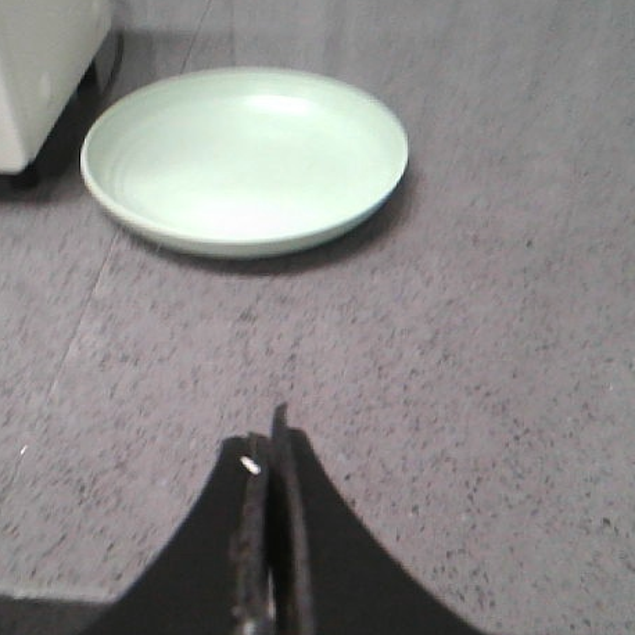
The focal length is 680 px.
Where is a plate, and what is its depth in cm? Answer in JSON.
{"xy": [225, 162], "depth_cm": 44.8}
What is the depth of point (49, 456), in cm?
28.5
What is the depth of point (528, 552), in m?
0.251
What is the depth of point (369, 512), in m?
0.263
